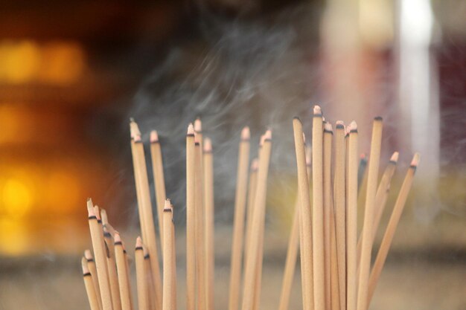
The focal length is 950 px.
Prompt: Can you estimate how wide the incense stick at (392, 227) actually is? Tell me briefly.
Response: The real width of the incense stick at (392, 227) is roughly 4 millimeters.

Prompt: From this vantage point, how far off is the incense stick at (392, 227)? Tell me briefly.
Response: Seen from the camera, the incense stick at (392, 227) lies at a depth of 419 millimeters.

Prompt: How far away does the wooden incense stick at (145, 208) sit from the point where this was shot? Tell me briefly.
Response: In this image, the depth of the wooden incense stick at (145, 208) is roughly 426 millimeters.

